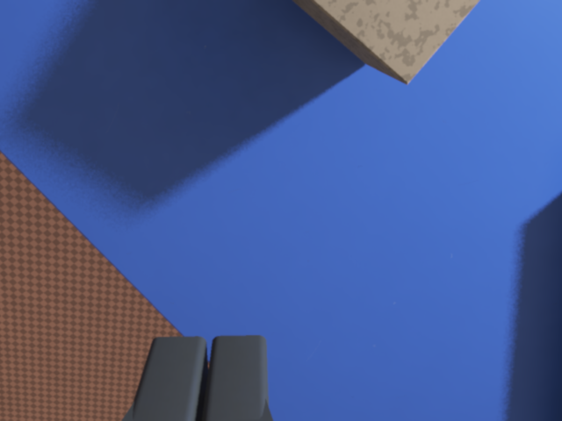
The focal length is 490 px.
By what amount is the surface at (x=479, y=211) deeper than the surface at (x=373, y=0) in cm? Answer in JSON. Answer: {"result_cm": 11.2}
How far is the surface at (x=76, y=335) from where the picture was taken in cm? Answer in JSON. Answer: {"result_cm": 127.4}
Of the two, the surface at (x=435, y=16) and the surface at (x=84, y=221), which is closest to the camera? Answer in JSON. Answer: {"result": "surface at (x=435, y=16)"}
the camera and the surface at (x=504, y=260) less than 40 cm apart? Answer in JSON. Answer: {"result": true}
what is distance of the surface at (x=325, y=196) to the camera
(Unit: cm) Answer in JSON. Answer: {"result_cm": 27.8}
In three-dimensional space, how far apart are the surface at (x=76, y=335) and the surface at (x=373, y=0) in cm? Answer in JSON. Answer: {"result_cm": 129.9}
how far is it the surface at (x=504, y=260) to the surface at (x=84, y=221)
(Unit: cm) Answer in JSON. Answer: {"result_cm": 24.8}
